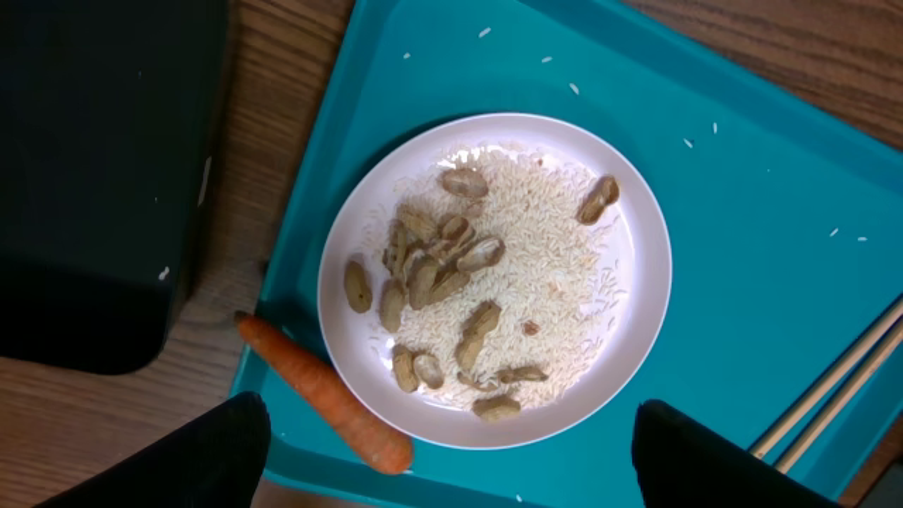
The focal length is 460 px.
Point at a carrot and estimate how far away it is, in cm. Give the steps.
Location: (381, 445)
Edges: (236, 314), (407, 467)
Apparent span = √((407 - 236)² + (467 - 314)²) = 229 px
Real span ≈ 12.4 cm
Distance from the camera = focal length × real span / apparent span = 460 × 12.4 / 229 = 24.9 cm
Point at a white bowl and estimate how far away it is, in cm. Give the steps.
Location: (446, 428)
Edges: (319, 280), (670, 280)
Apparent span = 670 - 319 = 351 px
Real span ≈ 18.4 cm
Distance from the camera = focal length × real span / apparent span = 460 × 18.4 / 351 = 24.1 cm
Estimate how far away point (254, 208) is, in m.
0.230
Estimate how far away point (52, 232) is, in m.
0.219
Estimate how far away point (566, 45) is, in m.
0.223
